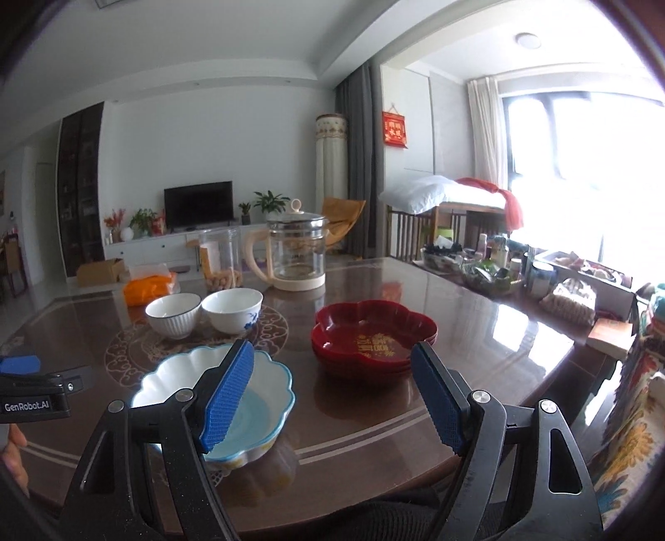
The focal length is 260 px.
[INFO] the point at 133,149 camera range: 7.3 feet.
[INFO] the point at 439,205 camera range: 6.6 feet.
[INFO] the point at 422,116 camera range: 8.2 feet.
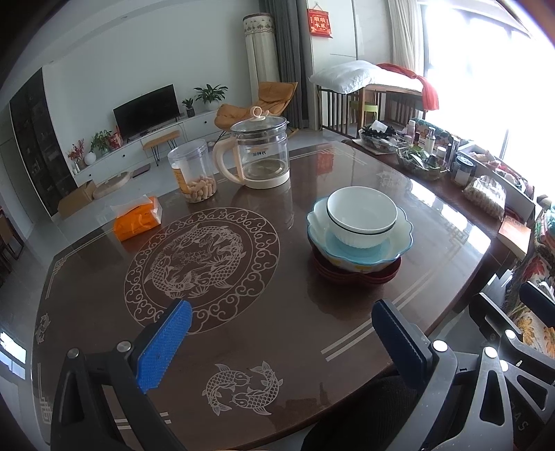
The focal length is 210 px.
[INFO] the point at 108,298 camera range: 1.2 feet.
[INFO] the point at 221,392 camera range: 0.8 feet.
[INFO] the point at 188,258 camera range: 1.4 feet.
